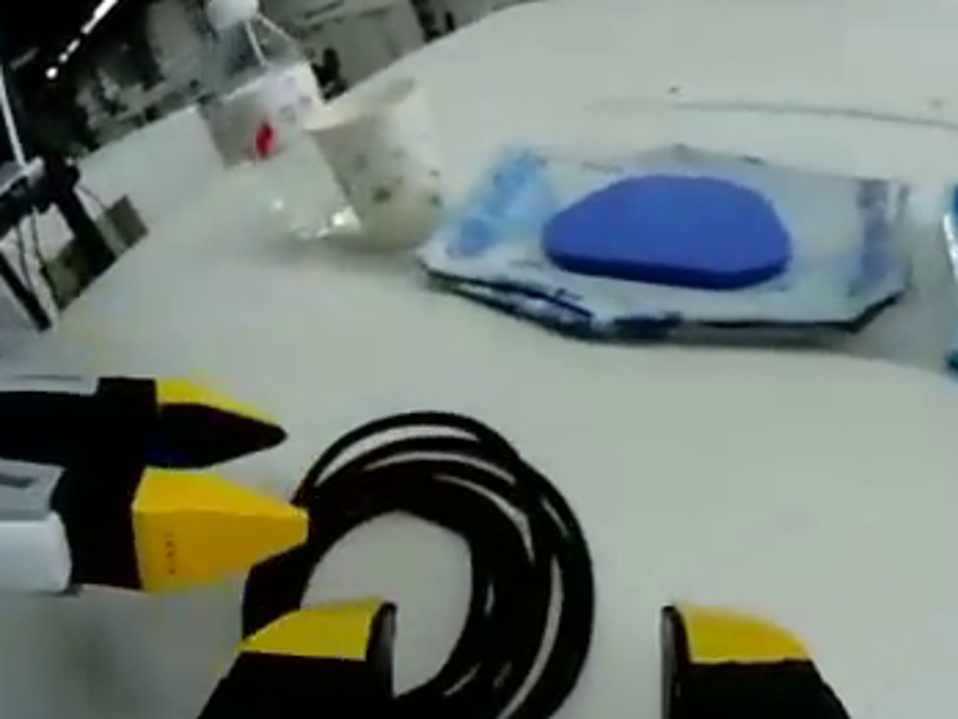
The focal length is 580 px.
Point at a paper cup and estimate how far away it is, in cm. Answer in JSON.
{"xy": [375, 133], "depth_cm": 26.7}
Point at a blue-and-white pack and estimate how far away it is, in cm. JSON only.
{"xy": [485, 257], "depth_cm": 26.5}
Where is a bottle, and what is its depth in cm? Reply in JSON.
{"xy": [265, 92], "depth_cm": 29.8}
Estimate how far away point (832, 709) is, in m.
0.067
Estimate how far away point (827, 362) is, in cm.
17.5
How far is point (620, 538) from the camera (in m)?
0.154
